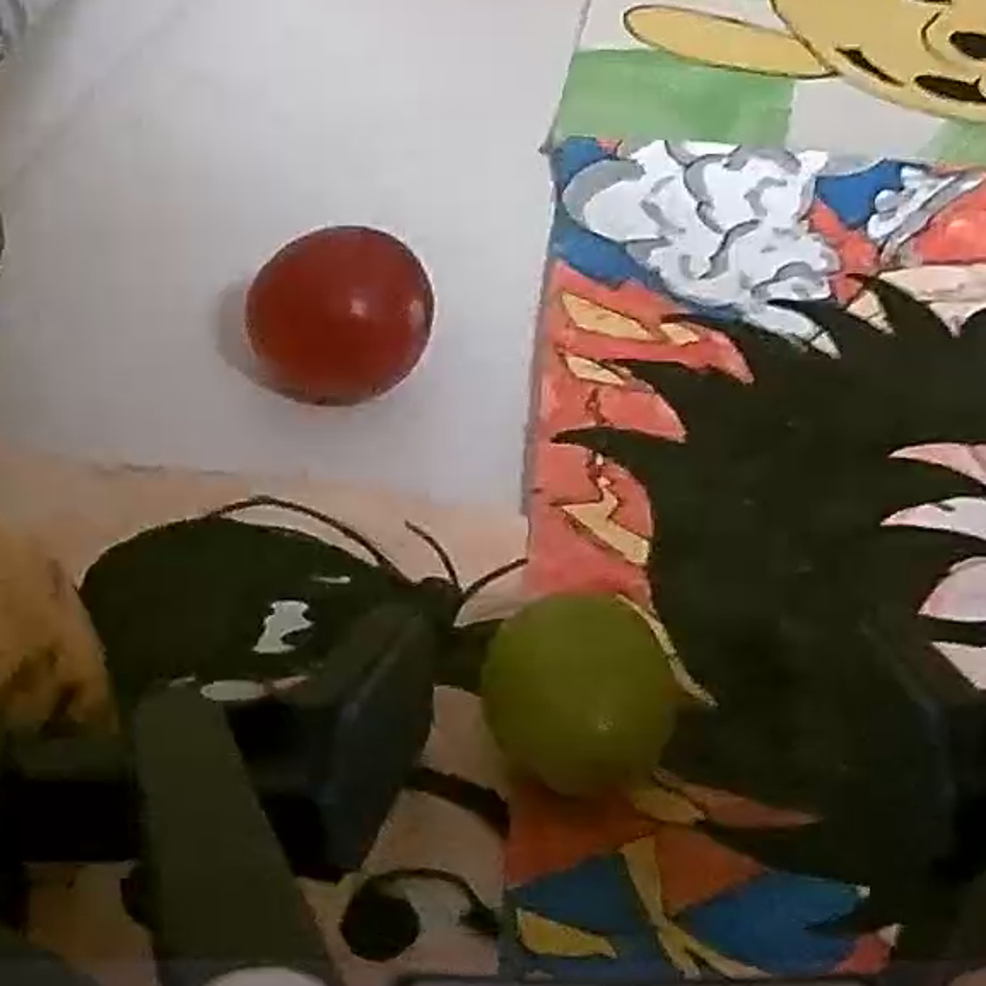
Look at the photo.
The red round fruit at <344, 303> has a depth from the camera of 0.21 m.
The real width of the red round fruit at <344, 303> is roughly 0.03 m.
